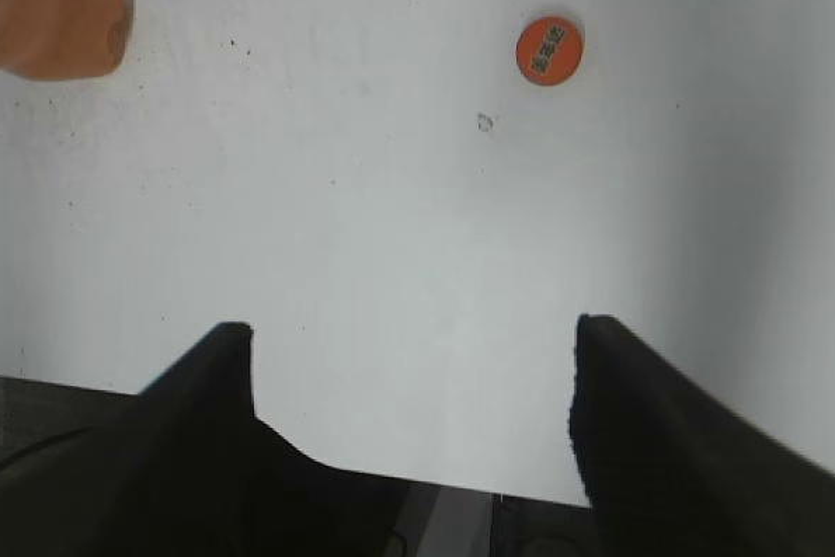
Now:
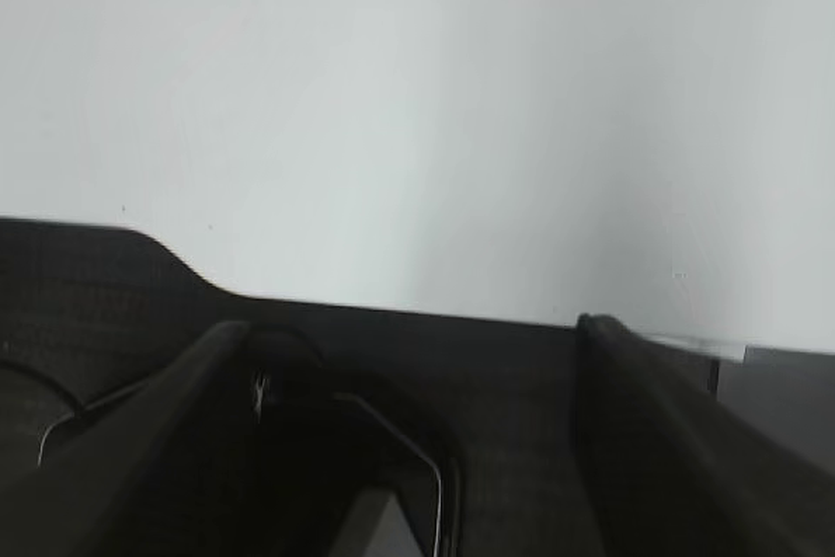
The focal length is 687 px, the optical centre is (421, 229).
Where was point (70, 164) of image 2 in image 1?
hidden
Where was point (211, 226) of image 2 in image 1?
[309, 417]
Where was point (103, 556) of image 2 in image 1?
on the gripper
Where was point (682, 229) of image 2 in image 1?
hidden
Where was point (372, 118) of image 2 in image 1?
[436, 336]
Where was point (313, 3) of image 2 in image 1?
[381, 234]
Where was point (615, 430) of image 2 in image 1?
on the gripper
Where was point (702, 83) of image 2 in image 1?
[731, 324]
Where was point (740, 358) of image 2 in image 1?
hidden
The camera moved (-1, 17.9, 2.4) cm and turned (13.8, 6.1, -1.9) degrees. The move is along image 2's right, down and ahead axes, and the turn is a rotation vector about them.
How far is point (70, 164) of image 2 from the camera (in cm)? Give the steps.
Same point in image 1: hidden, so can't triangulate
Estimated depth ≈ 30.3 cm
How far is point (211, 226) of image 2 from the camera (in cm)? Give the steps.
Same point in image 1: (309, 417)
Lens distortion: small
With the camera's turn undone = (309, 417) rotated by (-13.8, -6.1, 1.9) degrees = (206, 614)
Disparity in y = 614 - 226 = 388 px
Pixels from centre = 614 - 229 = 385 px
Depth = (focal length · move down - pixels from centre · move ahead) / disparity = (687 · 17.9 - 385 · 2.4) / 388 = (12297.3 - 924) / 388 = 11373.3 / 388 = 29.3 cm
